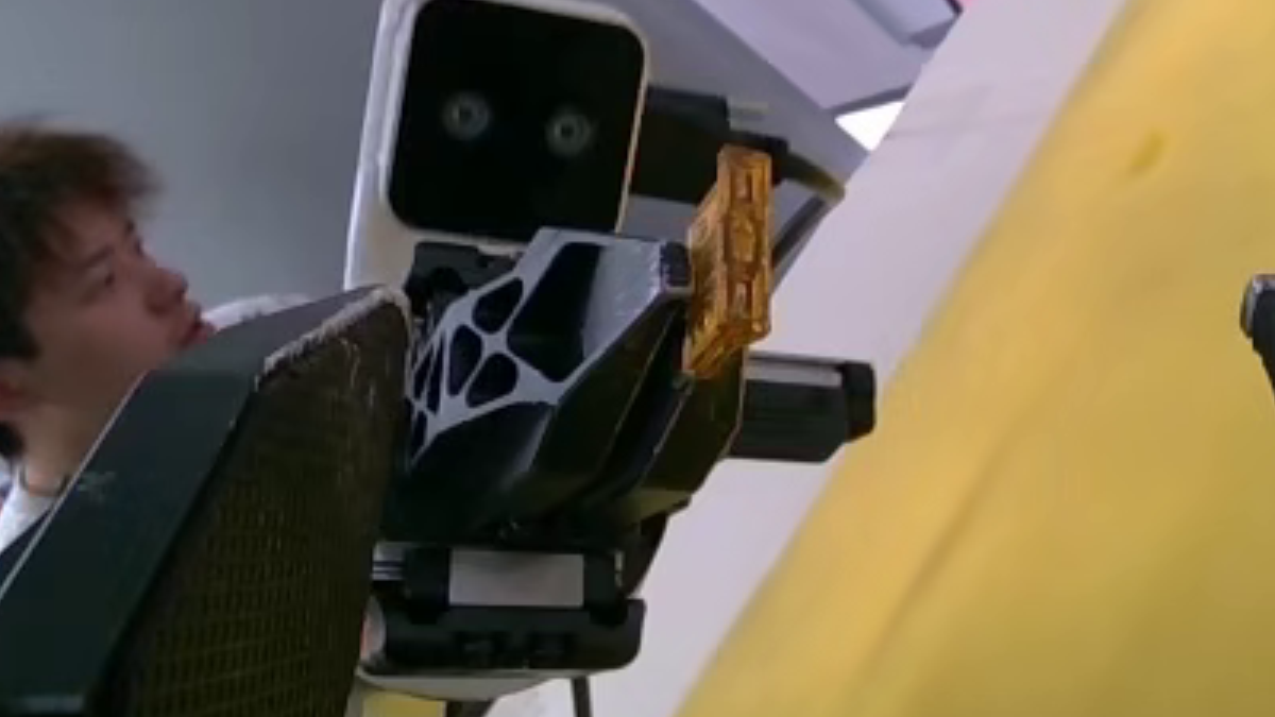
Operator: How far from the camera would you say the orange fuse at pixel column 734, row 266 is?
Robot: The depth is 121 millimeters.
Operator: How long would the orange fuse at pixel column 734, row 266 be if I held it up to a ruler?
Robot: Best guess, 22 millimeters.
